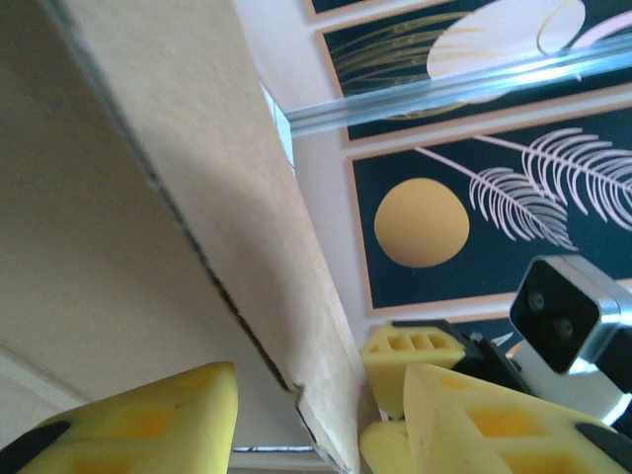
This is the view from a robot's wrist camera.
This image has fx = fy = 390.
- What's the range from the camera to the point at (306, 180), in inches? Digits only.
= 32.7
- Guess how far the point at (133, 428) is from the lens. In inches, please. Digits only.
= 2.8
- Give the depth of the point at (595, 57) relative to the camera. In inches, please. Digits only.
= 28.0
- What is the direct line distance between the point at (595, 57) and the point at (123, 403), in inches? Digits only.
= 36.3
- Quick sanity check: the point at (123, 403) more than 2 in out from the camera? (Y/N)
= Y.
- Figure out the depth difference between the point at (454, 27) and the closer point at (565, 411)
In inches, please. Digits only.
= 21.5
